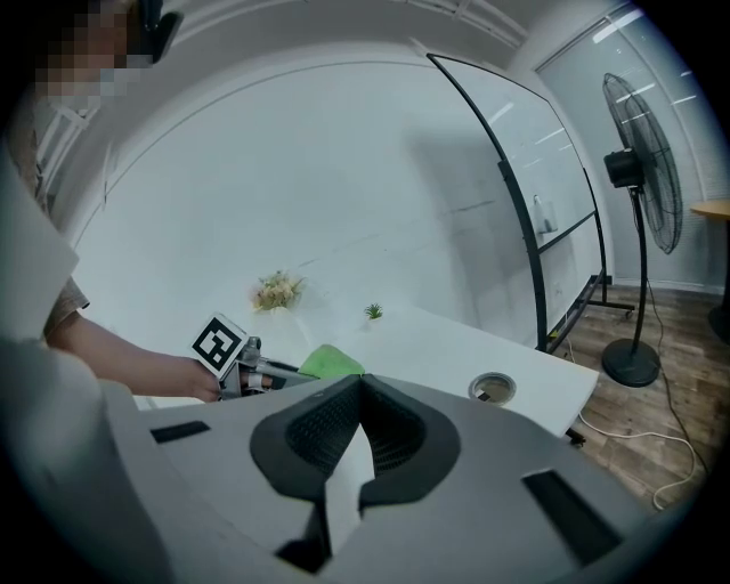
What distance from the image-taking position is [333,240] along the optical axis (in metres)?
0.63

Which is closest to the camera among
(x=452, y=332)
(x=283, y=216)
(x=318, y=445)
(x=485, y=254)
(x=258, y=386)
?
(x=318, y=445)

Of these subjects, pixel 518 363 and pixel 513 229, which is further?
pixel 513 229

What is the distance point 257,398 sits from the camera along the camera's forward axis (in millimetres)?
62

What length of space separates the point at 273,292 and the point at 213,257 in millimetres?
342

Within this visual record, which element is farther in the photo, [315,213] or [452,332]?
[315,213]

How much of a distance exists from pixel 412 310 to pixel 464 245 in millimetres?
409

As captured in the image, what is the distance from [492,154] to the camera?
2.417 feet

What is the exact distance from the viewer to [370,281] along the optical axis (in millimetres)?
658

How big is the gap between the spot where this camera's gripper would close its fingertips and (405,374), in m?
0.25

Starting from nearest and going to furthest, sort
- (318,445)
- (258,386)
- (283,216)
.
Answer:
1. (318,445)
2. (258,386)
3. (283,216)

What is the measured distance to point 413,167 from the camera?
661 mm

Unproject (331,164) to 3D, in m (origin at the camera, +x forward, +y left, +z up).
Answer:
(0.604, 0.135, 0.505)

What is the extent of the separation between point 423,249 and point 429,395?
27.08 inches

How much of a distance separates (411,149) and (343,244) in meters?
0.56

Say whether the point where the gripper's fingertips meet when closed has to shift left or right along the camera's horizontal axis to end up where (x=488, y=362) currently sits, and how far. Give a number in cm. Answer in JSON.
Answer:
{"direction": "right", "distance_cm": 21.9}

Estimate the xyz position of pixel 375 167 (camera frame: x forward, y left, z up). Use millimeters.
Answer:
(634, -47, 513)

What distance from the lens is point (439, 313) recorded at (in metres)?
0.72

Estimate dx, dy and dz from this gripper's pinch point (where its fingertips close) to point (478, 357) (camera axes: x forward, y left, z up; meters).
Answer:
(0.161, -0.213, -0.071)

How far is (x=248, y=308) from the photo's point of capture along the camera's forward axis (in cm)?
58.6

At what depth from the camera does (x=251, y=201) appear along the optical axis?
1.838 feet

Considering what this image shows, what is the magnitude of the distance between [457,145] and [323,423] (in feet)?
3.82

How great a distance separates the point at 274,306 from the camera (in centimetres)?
51.2

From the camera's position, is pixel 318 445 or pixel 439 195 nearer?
pixel 318 445

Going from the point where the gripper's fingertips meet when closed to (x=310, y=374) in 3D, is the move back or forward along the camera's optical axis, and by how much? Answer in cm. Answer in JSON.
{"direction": "forward", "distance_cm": 14.3}

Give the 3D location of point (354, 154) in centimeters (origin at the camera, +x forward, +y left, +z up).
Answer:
(61.6, 4.4, 56.6)

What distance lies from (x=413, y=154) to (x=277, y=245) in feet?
2.35
